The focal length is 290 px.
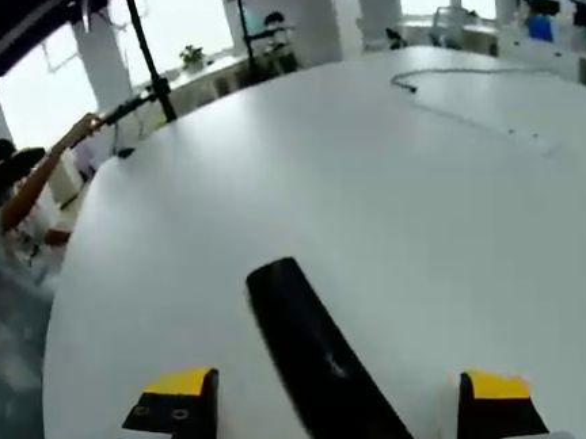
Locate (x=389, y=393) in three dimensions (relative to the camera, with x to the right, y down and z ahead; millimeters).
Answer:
(45, 87, 117)

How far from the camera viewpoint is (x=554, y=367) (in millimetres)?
89

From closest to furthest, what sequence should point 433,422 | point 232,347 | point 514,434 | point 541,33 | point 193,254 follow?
point 514,434 → point 433,422 → point 232,347 → point 193,254 → point 541,33

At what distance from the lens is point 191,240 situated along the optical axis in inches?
10.18

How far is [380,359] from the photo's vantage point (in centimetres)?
13.3

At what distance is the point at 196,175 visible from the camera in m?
0.37

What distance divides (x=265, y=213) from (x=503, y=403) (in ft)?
0.75

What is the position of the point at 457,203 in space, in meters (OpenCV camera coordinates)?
(0.131, -0.014, 0.204)

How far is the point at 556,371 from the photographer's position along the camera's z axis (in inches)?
3.40

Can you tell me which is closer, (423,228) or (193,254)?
(423,228)

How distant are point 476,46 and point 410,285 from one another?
311.4cm

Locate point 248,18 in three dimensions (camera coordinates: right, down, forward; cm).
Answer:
(-33.6, -130.9, 152.8)

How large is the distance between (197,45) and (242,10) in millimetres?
2413

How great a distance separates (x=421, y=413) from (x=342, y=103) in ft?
1.48

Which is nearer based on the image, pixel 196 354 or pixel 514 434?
pixel 514 434

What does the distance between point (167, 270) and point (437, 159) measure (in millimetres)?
278

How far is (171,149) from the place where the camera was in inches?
19.89

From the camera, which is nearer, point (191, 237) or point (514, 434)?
point (514, 434)

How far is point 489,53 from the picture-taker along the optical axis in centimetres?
212.2

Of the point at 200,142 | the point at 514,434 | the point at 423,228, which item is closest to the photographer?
the point at 514,434

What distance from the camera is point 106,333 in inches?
7.71

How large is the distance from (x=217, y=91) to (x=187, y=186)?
115.37 inches

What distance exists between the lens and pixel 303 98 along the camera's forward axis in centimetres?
52.7
